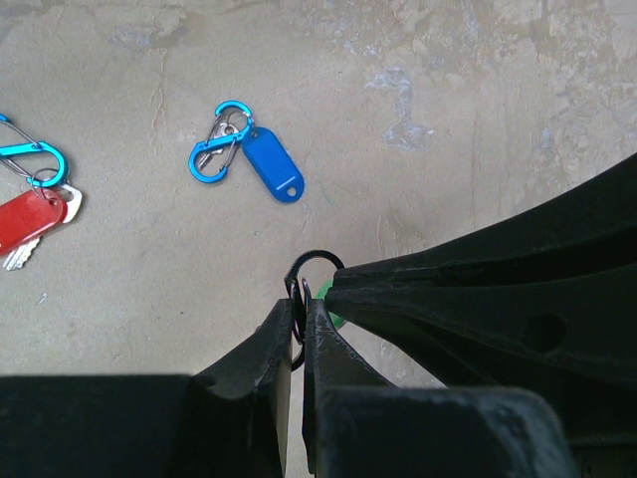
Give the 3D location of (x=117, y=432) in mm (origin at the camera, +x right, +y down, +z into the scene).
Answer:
(-16, 15, 30)

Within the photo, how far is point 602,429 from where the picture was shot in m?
0.078

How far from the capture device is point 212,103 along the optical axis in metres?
0.229

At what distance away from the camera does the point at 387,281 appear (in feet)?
0.391

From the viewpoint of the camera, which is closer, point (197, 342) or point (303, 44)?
point (197, 342)

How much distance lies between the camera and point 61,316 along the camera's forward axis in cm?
20.4

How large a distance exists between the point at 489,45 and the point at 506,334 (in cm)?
26.8

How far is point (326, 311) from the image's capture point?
0.127m

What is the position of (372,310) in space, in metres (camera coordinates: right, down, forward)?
(0.015, 0.021, 0.119)

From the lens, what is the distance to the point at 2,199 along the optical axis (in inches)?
7.89

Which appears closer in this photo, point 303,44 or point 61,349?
point 61,349

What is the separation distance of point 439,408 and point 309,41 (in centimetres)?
25.7

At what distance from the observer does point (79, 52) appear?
0.213 metres

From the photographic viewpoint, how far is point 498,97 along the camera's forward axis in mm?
277

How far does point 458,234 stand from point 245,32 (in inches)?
7.41

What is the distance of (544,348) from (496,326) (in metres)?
0.010

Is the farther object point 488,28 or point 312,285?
point 488,28
